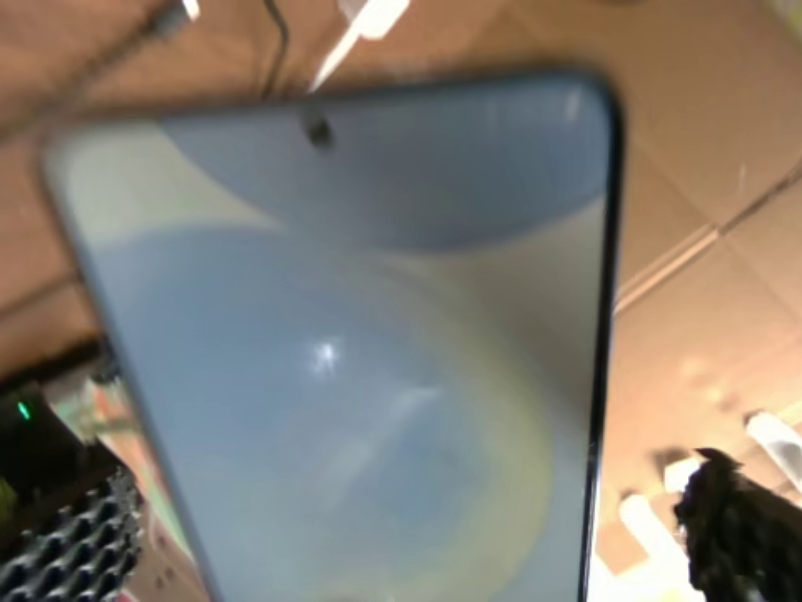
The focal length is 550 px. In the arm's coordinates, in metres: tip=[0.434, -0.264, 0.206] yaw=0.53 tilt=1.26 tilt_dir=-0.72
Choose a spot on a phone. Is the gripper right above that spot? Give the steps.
Phone: at (348, 248)
Spot straight below the gripper: (390, 494)
Offset right in the picture ≈ 0.026 m (measured parallel to the ground, though from here the point appears left of the landing spot)
Offset up in the picture ≈ 0.020 m
Picture right, in the arm's axes = (cos(yaw), sin(yaw)) = (cos(0.53), sin(0.53)) = (0.863, 0.506)
Picture up, in the arm's axes = (-sin(yaw), cos(yaw)) = (-0.506, 0.863)
Move = offset right * picture right + offset up * picture up = 0.026 * (0.863, 0.506) + 0.020 * (-0.506, 0.863) = (0.012, 0.030) m
Goal = tip + move = (0.434, -0.264) + (0.012, 0.030) = (0.446, -0.234) m
Distance to move = sqrt(0.012^2 + 0.030^2) = 0.032 m
Lined up (within 0.02 m)? 0.032 >= 0.02, so no
